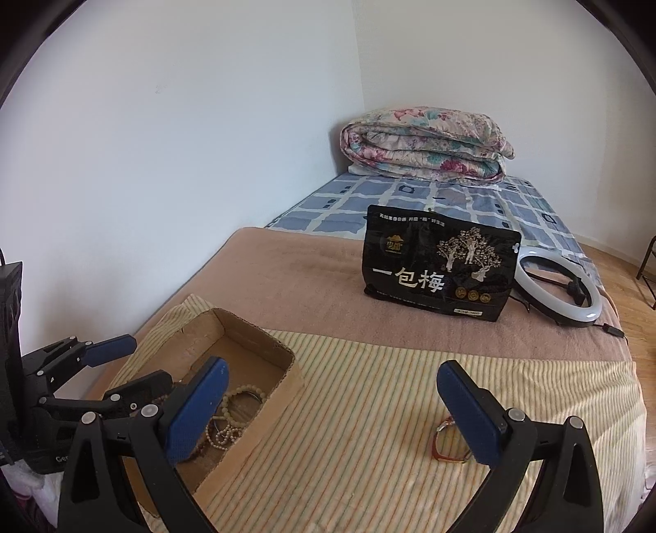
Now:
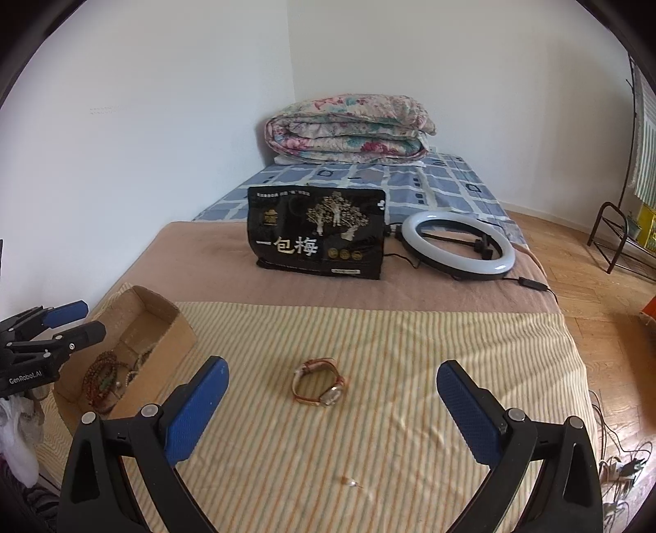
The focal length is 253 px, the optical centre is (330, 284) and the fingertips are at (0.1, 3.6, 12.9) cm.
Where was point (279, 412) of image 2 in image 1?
[416, 471]
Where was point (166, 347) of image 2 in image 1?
[277, 400]
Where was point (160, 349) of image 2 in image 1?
[271, 402]
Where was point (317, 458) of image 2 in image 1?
[453, 515]
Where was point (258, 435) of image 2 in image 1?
[393, 497]
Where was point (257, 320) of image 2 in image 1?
[380, 365]
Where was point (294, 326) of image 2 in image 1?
[423, 374]
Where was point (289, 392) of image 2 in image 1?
[426, 450]
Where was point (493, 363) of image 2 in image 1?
[590, 411]
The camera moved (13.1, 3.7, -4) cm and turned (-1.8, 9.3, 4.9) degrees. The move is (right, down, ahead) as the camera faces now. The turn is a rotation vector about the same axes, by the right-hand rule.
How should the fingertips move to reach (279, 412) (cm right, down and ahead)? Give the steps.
In image 1: (416, 471)
Lens distortion: too large to triangulate
Depth ≈ 25.8 cm
Right of the camera ≈ -5.9 cm
Down from the camera ≈ 14.5 cm
Offset = (right, down, depth) − fingertips = (-5.9, 14.5, 25.8) − (0.1, 3.6, 12.9) = (-6.0, 10.9, 12.9) cm
Between the fingers? no
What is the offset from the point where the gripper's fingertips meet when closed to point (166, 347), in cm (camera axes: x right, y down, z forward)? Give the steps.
In image 1: (277, 400)
Lens distortion: too large to triangulate
Depth ≈ 27.4 cm
Right of the camera ≈ -21.6 cm
Down from the camera ≈ 8.3 cm
Offset = (right, down, depth) − fingertips = (-21.6, 8.3, 27.4) − (0.1, 3.6, 12.9) = (-21.7, 4.7, 14.5) cm
Between the fingers? no
